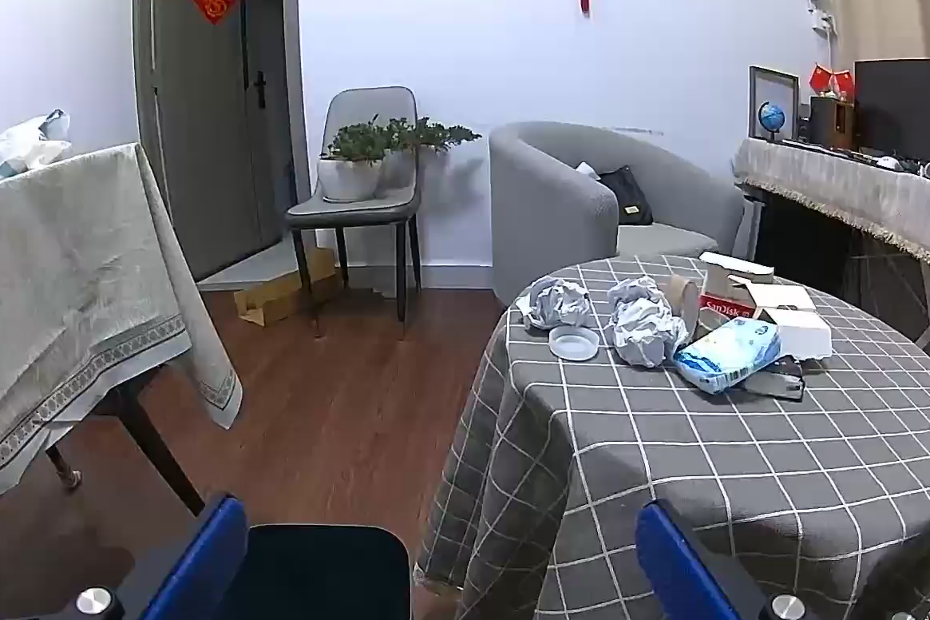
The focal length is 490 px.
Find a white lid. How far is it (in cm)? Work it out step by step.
Pixel: (573, 343)
Endpoints: (548, 342), (600, 345)
Apparent size = sqrt((600 - 548)^2 + (345 - 342)^2) = 52 px
Real size: about 4.3 cm
Distance = focal length * real size / apparent size = 490 * 4.3 / 52 = 40.5 cm
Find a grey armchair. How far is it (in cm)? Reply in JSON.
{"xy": [568, 200], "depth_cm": 108.5}
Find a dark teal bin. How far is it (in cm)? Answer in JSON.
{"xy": [305, 612], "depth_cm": 61.2}
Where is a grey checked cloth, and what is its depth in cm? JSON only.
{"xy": [761, 471], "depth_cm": 23.8}
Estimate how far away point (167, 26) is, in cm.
172.2
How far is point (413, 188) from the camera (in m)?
1.632
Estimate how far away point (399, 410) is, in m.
1.248
